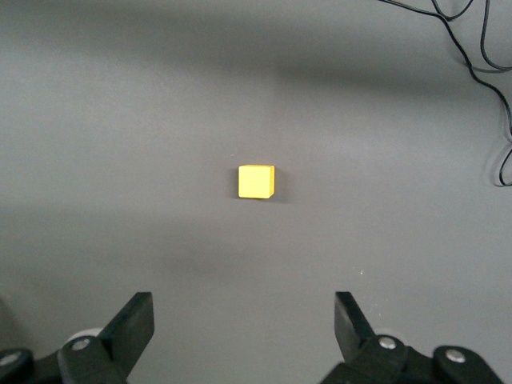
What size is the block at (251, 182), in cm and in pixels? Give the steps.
Real span ≈ 5.6 cm
Endpoints: (238, 182), (274, 182)
Span in the image = 274 - 238 = 36 px
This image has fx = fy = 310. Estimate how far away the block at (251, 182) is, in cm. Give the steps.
Distance = focal length · real span / span in the image = 310 · 5.6 / 36 = 48.2 cm
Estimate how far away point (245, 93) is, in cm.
51.9
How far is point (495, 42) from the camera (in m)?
0.481
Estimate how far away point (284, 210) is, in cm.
54.0
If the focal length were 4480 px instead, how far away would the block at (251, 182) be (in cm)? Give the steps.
Distance = focal length · real span / span in the image = 4480 · 5.6 / 36 = 696.9 cm
